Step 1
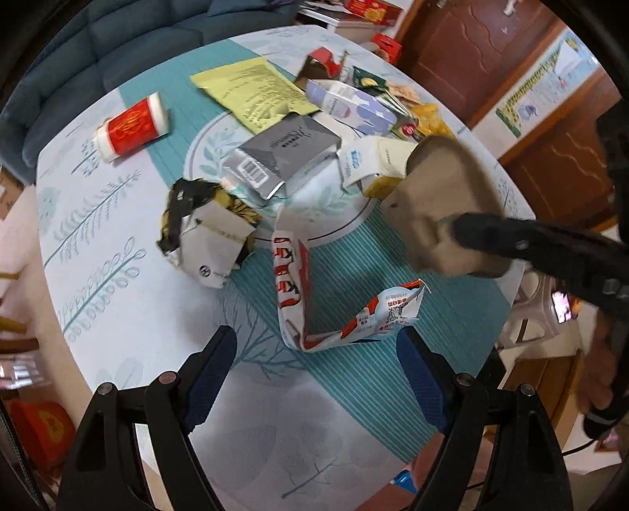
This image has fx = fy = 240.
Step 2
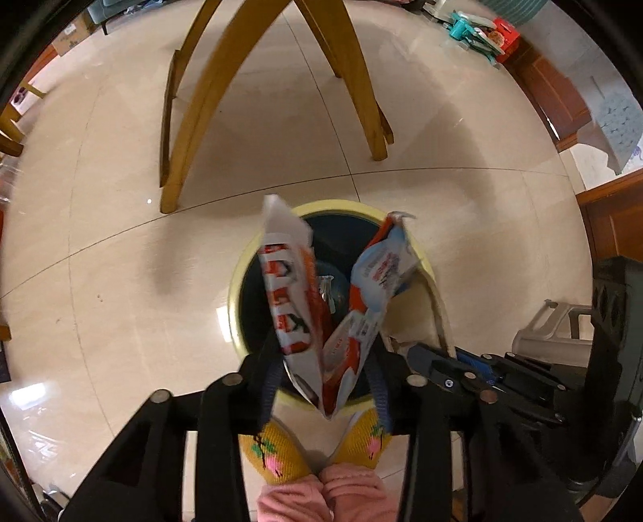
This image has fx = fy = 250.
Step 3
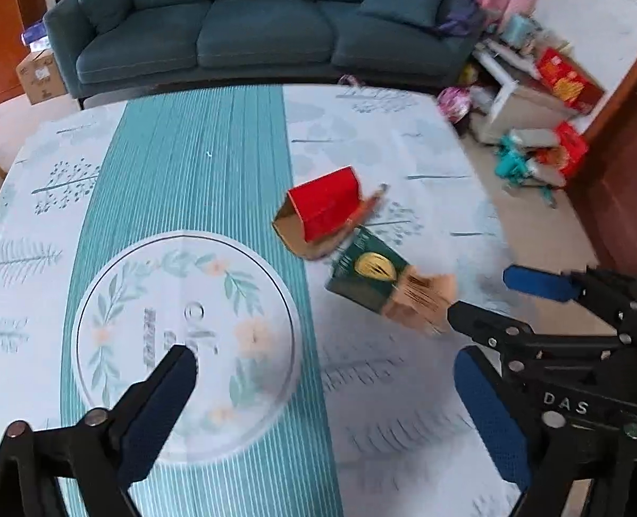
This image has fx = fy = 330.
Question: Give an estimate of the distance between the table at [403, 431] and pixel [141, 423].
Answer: 8.3 in

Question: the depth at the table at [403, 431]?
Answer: 8.8 in

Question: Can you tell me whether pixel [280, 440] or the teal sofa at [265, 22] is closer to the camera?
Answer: pixel [280, 440]

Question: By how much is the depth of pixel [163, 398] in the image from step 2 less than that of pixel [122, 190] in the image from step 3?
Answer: 9.2 in

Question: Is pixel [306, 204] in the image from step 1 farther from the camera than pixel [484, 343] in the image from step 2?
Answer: no

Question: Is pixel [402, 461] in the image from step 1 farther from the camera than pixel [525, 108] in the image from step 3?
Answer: no

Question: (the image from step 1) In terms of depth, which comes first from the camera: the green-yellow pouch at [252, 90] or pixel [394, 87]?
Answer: the green-yellow pouch at [252, 90]

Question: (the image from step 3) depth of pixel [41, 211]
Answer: 10.6 in

